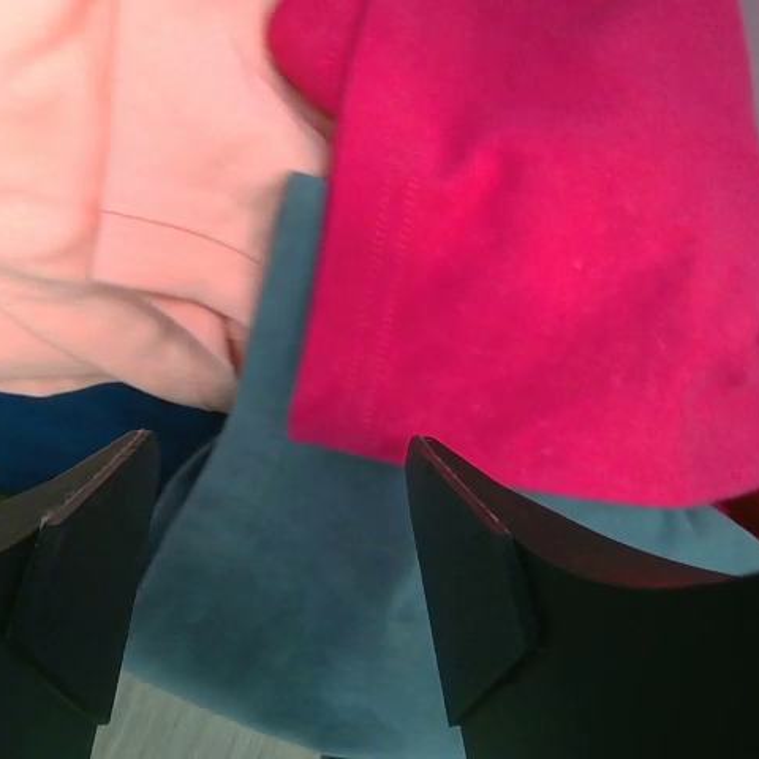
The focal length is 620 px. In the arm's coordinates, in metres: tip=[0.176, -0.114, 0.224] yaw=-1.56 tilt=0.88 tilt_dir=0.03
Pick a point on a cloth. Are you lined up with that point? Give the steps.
Cloth: pixel (552, 256)
Going straight down, the gripper lands at: (283, 440)
Gap right in the picture ≈ 0.070 m
Gap up in the picture ≈ 0.050 m
Picture right, in the arm's axes = (cos(yaw), sin(yaw)) = (cos(-1.56), sin(-1.56)) = (0.011, -1.000)
Picture up, in the arm's axes = (-sin(yaw), cos(yaw)) = (1.000, 0.011)
Move = gap right × picture right + gap up × picture up = 0.070 × (0.011, -1.000) + 0.050 × (1.000, 0.011) = (0.051, -0.069) m
New position = tip + move = (0.176, -0.114) + (0.051, -0.069) = (0.227, -0.183) m
Distance to move = √(0.051² + (-0.069)²) = 0.086 m
Lined up (within 0.02 m)? 0.086 ≥ 0.02, so no
